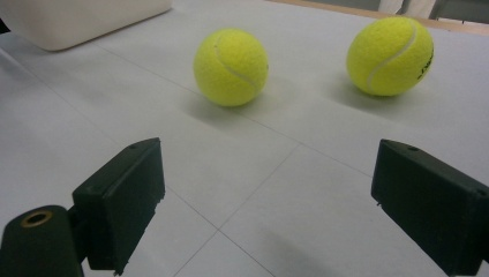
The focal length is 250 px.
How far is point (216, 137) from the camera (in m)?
0.209
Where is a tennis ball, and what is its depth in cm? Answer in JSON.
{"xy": [391, 51], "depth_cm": 19.4}
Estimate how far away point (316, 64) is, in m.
0.289
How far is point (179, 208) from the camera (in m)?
0.162
